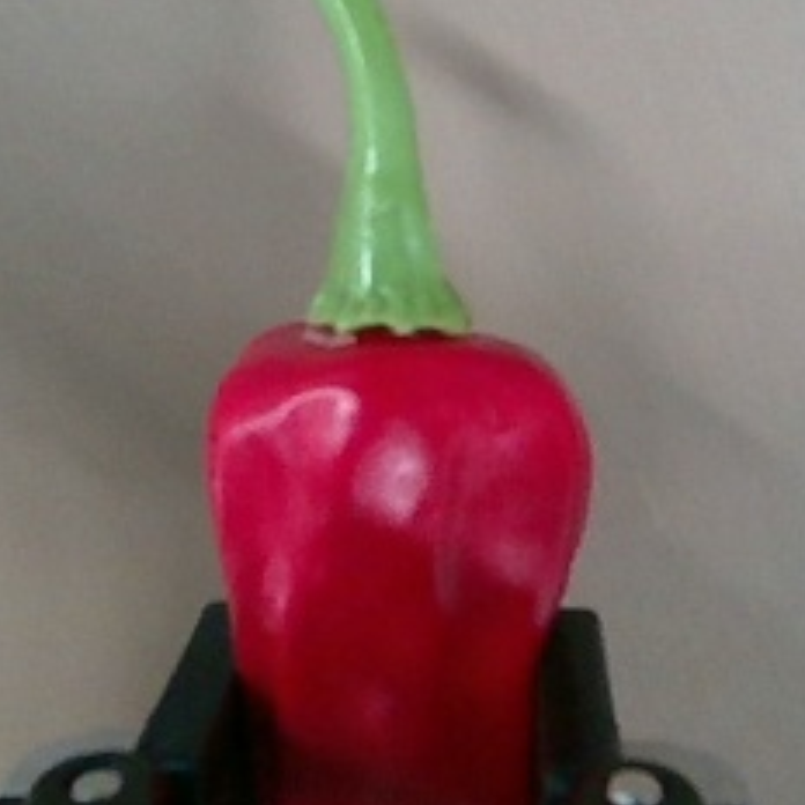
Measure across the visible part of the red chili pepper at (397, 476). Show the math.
Real size ≈ 3.7 cm
Edges: (209, 475), (588, 479)
Size in pixels = √((588 - 209)² + (479 - 475)²) = 379 px
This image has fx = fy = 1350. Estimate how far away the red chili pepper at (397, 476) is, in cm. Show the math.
Depth = focal length · real size / size in pixels = 1350 · 3.7 / 379 = 13.2 cm
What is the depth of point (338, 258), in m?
0.140
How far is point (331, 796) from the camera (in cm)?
13.2
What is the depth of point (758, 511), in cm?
20.6
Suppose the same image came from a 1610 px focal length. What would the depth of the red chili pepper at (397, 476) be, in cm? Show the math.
Depth = focal length · real size / size in pixels = 1610 · 3.7 / 379 = 15.7 cm
